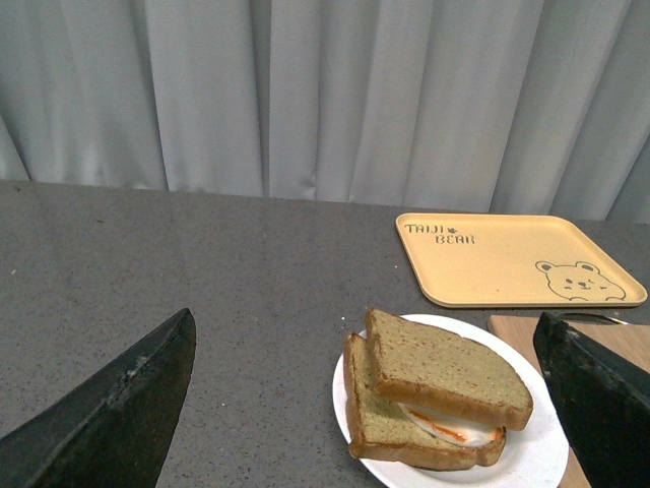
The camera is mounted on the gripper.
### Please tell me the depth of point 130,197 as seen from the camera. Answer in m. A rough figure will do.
About 0.72 metres from the camera.

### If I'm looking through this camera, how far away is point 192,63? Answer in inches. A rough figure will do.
It's roughly 24 inches from the lens.

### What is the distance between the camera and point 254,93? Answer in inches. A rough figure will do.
I'd estimate 25 inches.

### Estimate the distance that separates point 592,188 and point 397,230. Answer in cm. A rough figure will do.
The distance is about 38 centimetres.

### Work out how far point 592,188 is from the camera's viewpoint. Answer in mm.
The depth is 724 millimetres.

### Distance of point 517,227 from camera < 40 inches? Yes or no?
yes

